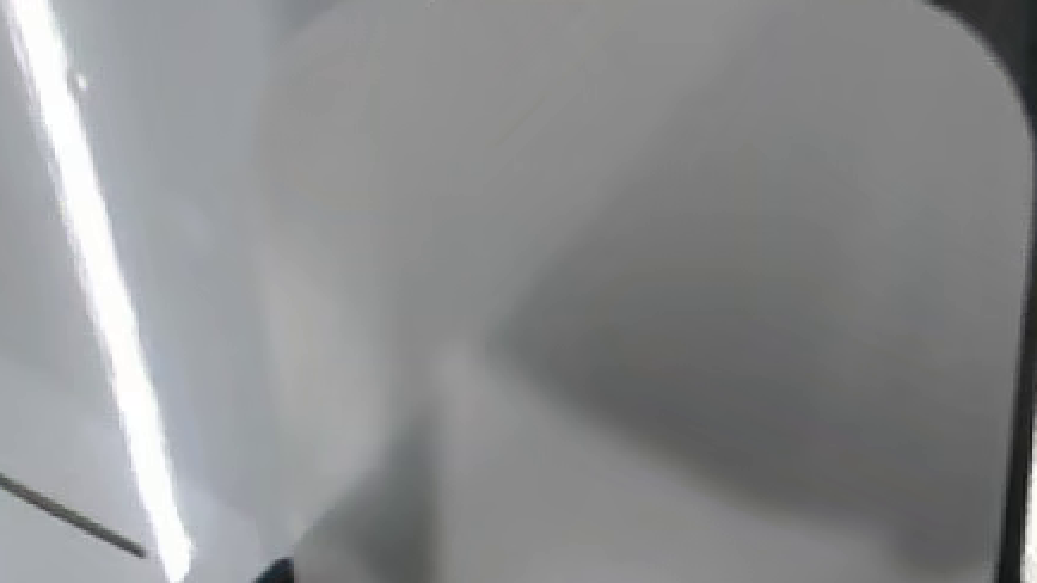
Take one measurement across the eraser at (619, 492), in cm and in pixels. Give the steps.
Actual size ≈ 5.8 cm
Opposite edges: (316, 492), (1002, 492)
Apparent size = 1002 - 316 = 686 px
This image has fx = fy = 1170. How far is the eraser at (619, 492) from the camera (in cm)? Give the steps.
Distance from the camera = focal length × actual size / apparent size = 1170 × 5.8 / 686 = 9.9 cm
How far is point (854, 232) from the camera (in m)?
0.089
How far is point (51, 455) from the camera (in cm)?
14.2
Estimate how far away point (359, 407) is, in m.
0.098
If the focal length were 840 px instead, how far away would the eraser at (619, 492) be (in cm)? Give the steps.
Distance from the camera = focal length × actual size / apparent size = 840 × 5.8 / 686 = 7.1 cm
